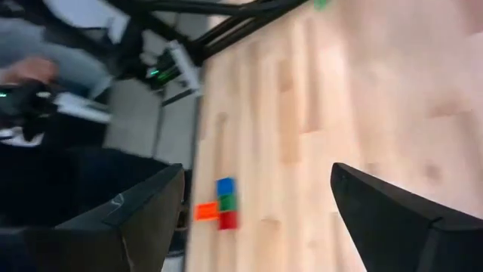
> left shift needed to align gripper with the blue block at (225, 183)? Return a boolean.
True
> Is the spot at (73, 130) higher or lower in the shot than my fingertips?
Higher
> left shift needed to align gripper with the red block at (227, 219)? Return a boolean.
True
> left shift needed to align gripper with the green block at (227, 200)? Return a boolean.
True
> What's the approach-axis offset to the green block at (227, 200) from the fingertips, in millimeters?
About 294 mm
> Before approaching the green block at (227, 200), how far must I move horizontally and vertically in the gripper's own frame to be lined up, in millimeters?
Left 35 mm / down 224 mm
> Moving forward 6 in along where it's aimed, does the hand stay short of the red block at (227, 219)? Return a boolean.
True
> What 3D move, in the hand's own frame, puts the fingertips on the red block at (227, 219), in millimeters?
Left 34 mm / down 248 mm / forward 270 mm
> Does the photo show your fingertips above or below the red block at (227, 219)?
Above
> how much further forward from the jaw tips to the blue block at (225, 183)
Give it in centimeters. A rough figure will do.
About 32 cm
